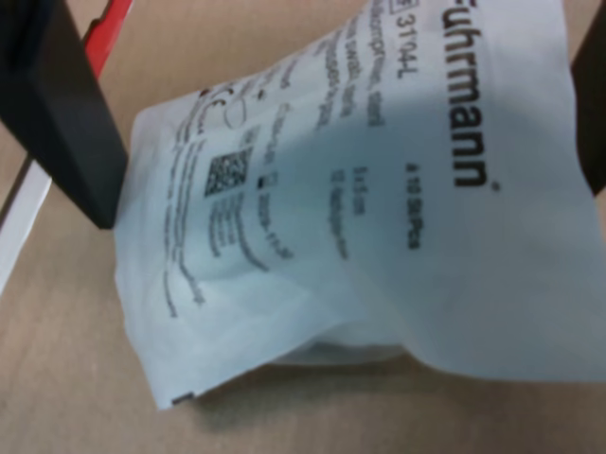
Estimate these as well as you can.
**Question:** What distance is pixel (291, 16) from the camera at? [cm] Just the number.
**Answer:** 16.4

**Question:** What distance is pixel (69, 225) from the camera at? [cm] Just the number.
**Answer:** 14.0

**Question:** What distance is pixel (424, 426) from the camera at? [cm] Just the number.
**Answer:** 11.4

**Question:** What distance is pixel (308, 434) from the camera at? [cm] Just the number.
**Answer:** 11.5

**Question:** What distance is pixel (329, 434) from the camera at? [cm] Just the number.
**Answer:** 11.5

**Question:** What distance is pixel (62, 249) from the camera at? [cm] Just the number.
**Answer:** 13.8

